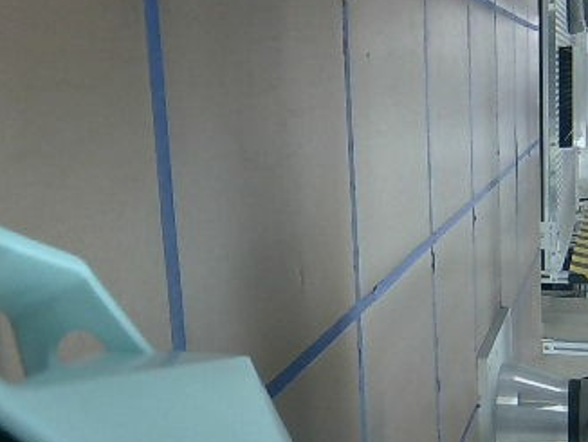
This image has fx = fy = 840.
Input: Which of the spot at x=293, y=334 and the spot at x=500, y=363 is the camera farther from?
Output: The spot at x=500, y=363.
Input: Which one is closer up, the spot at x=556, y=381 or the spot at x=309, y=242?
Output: The spot at x=309, y=242.
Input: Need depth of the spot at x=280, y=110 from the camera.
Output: 428 mm.
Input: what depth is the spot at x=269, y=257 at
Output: 414 mm.
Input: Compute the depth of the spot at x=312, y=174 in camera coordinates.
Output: 472 mm.
